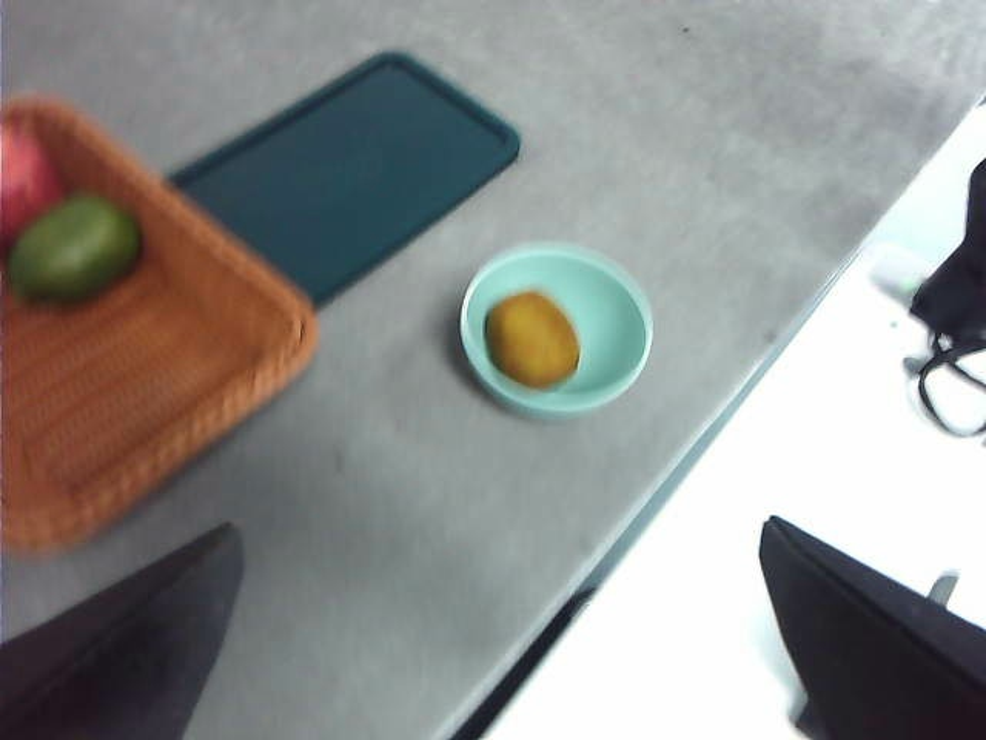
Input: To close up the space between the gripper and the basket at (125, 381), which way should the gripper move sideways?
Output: left
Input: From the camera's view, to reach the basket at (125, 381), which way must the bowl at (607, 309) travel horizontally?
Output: left
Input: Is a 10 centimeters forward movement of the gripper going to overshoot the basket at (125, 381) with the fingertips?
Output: no
